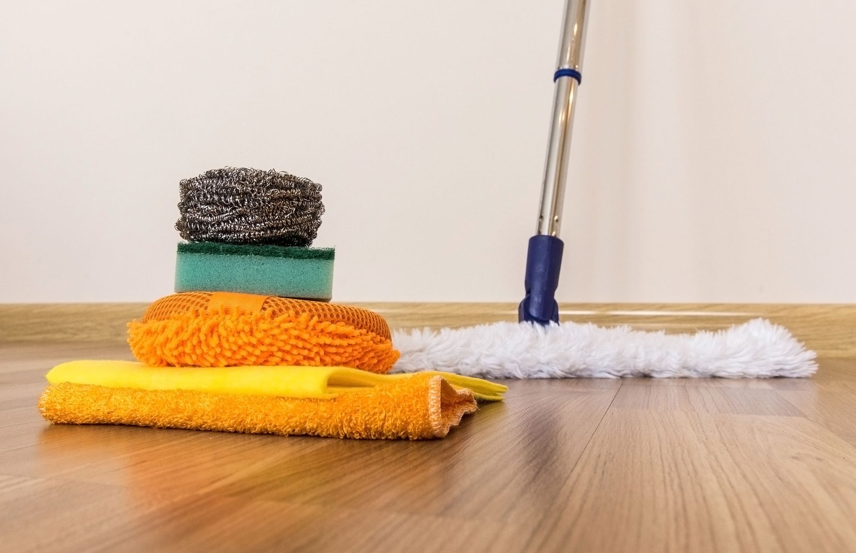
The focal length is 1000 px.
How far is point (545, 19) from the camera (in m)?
1.11
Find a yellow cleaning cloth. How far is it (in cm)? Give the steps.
Pixel: (249, 378)
Edge pixels: (47, 375), (506, 389)
Span in pixels = √((506 − 47)² + (389 − 375)²) = 459 px
Real span ≈ 24.9 cm
Distance from the camera = focal length × real span / span in pixels = 1000 × 24.9 / 459 = 54.2 cm
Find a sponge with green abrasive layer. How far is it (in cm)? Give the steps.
Pixel: (256, 270)
Edge pixels: (175, 264), (331, 273)
Span in pixels = √((331 − 175)² + (273 − 264)²) = 156 px
Real span ≈ 9.2 cm
Distance from the camera = focal length × real span / span in pixels = 1000 × 9.2 / 156 = 59.0 cm
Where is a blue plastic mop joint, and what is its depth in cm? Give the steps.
Pixel: (542, 280)
Edge pixels: (537, 323), (546, 235)
Span in pixels = √((546 − 537)² + (323 − 235)²) = 88 px
Real span ≈ 8.1 cm
Distance from the camera = focal length × real span / span in pixels = 1000 × 8.1 / 88 = 92.0 cm
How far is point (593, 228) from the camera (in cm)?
109.0
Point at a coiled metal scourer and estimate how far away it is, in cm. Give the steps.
Pixel: (249, 208)
Edge pixels: (179, 205), (323, 210)
Span in pixels = √((323 − 179)² + (210 − 205)²) = 144 px
Real span ≈ 8.5 cm
Distance from the camera = focal length × real span / span in pixels = 1000 × 8.5 / 144 = 59.0 cm
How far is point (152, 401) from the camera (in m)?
0.54
